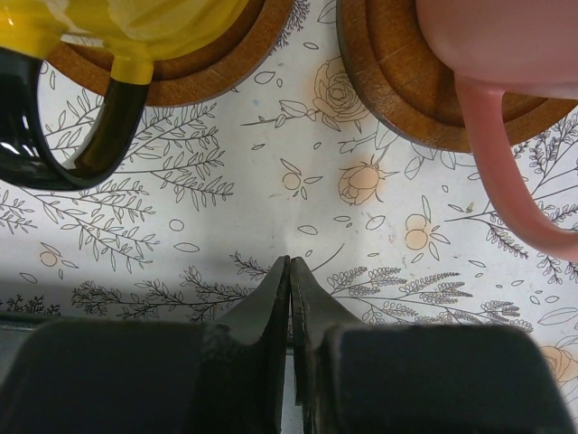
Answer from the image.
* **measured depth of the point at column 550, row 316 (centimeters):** 17.7
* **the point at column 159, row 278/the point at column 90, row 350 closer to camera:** point at column 90, row 350
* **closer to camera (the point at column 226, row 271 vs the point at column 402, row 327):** point at column 402, row 327
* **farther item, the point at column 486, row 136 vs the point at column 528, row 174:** point at column 528, row 174
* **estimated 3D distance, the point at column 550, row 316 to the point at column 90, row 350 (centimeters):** 21.1
